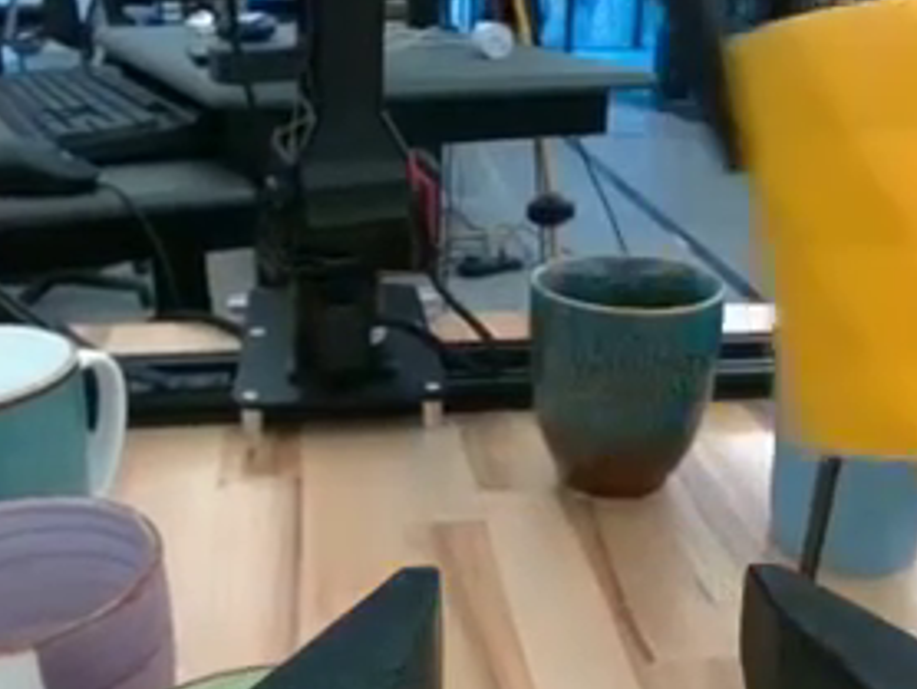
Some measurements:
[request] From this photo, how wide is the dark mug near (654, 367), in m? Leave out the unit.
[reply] 0.090
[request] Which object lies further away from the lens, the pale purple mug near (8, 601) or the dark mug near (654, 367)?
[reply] dark mug
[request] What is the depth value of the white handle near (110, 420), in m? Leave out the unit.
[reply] 0.487
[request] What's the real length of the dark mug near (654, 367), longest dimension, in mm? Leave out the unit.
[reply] 127
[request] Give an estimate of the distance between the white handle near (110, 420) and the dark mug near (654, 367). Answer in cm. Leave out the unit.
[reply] 25.6
